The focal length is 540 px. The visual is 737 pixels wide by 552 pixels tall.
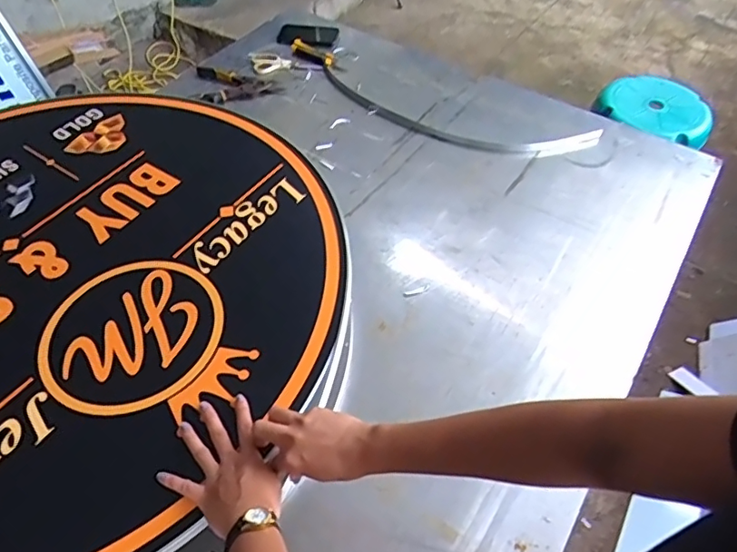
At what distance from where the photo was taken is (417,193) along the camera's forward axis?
1.132m

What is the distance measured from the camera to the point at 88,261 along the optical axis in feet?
2.637

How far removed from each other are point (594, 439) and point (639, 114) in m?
1.219

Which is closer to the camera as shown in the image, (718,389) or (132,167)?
(132,167)

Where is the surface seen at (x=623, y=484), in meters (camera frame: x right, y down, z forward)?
(0.204, 0.166, 0.427)

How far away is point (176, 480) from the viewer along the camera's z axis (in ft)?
1.912

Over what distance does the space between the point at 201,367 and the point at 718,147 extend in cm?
237.4

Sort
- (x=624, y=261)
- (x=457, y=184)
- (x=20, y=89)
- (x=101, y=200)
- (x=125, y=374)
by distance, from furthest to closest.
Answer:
(x=20, y=89) → (x=457, y=184) → (x=624, y=261) → (x=101, y=200) → (x=125, y=374)

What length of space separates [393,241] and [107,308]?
53.1 cm

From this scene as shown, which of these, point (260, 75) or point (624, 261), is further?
point (260, 75)

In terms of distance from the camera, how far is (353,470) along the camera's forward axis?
0.543m

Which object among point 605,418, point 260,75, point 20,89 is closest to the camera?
point 605,418

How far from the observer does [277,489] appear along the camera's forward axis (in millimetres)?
560

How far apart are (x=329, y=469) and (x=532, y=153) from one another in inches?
36.19

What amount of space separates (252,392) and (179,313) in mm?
172

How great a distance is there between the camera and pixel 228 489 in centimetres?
54.6

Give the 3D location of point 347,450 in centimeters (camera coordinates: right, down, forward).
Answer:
(-2.2, 17.8, 54.7)

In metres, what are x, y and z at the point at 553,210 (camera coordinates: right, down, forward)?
(0.377, -0.134, 1.095)

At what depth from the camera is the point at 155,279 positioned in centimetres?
77.7

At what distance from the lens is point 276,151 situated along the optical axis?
0.974 metres

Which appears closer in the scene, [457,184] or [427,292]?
[427,292]

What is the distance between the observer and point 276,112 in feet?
4.510

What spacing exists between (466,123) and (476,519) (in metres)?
0.939
